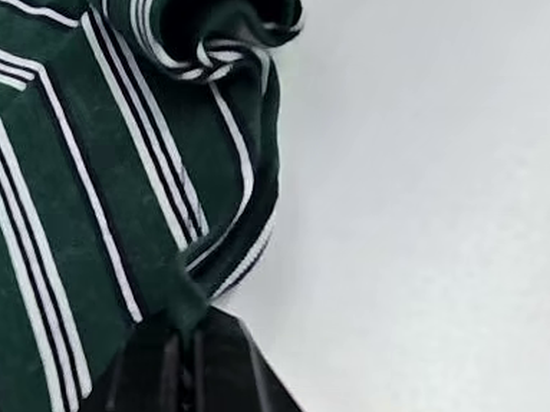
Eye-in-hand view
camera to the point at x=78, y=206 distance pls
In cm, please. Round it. 12
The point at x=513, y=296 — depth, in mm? 133
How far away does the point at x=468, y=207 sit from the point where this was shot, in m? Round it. 0.14
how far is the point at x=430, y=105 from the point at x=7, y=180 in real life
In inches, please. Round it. 5
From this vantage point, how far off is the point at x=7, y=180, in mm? 128
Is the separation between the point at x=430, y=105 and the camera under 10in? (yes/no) yes
